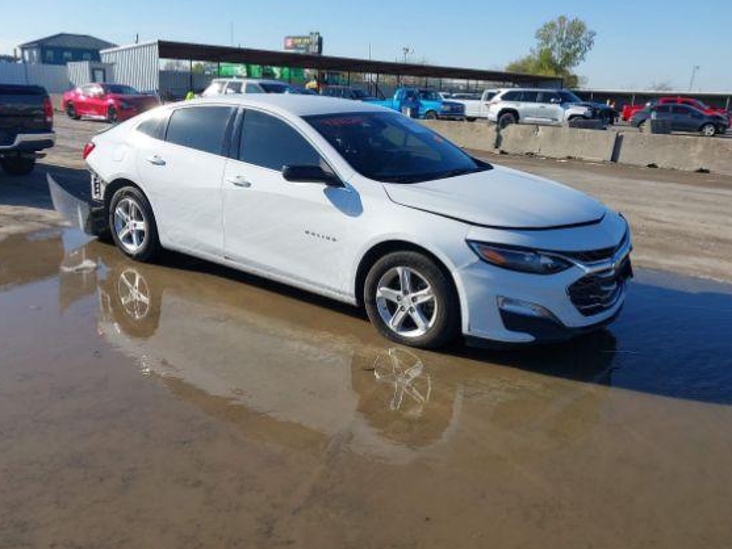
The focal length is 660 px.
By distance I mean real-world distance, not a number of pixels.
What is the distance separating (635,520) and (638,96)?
228 feet

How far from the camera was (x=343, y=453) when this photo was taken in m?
3.30

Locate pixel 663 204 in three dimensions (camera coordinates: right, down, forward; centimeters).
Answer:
(488, -116, 1092)

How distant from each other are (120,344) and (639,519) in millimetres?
3342

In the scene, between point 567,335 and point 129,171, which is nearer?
point 567,335

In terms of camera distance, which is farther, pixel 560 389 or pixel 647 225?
pixel 647 225

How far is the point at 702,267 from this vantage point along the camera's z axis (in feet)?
22.9

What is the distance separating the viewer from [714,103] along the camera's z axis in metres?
61.5

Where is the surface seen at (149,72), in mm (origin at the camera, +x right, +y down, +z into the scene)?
(-11160, -10384, 33939)

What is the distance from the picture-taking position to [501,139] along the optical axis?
19849 millimetres

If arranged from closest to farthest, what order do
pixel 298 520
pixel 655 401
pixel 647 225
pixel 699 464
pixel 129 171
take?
1. pixel 298 520
2. pixel 699 464
3. pixel 655 401
4. pixel 129 171
5. pixel 647 225

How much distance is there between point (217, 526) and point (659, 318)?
13.1 feet

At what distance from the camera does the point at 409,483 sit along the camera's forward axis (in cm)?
308

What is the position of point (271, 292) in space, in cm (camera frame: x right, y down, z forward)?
(-81, 15, 569)

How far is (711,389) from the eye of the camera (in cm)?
414

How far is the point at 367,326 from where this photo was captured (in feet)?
16.4

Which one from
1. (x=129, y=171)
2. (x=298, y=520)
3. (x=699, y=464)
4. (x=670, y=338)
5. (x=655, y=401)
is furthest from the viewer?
(x=129, y=171)

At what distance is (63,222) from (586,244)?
6.29 m

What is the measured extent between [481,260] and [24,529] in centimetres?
274

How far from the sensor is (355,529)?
2751mm

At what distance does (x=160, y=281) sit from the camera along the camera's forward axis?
19.3 ft

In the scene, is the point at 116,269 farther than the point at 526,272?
Yes

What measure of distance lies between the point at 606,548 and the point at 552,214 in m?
2.24
